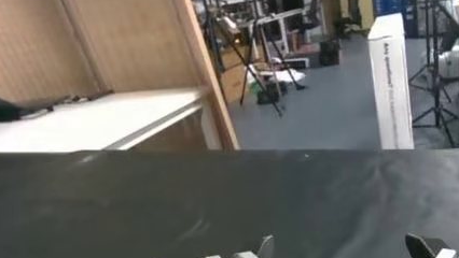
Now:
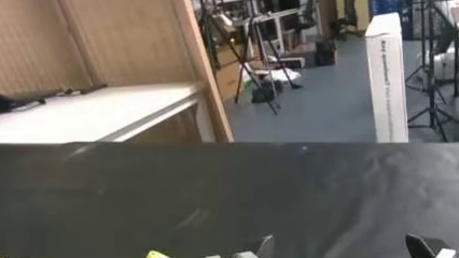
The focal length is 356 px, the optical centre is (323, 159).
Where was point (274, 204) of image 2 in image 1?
[275, 215]
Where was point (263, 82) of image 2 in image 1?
[268, 83]
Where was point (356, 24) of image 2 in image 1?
[360, 23]
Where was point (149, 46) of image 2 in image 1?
[153, 52]
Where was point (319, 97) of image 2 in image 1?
[324, 97]
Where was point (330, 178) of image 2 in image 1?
[331, 187]
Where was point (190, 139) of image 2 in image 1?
[195, 143]
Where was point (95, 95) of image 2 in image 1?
[101, 101]
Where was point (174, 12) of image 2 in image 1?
[177, 16]
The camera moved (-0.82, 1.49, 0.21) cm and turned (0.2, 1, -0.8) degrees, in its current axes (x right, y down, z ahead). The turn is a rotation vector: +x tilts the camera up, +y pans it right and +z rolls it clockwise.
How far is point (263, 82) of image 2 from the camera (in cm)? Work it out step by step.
In image 1: (268, 83)
Lens distortion: small
Without the rotation = (268, 83) rotated by (-0.2, -1, 0.8) degrees = (263, 83)
Disparity in y = 83 - 82 = 1 px, too small to triangulate
Estimated depth ≈ 417.0 cm
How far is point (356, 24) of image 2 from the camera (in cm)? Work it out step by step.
In image 1: (360, 23)
Lens distortion: small
Without the rotation = (360, 23) rotated by (-0.2, -1, 0.8) degrees = (356, 25)
Disparity in y = 25 - 24 = 1 px, too small to triangulate
Estimated depth ≈ 676.5 cm
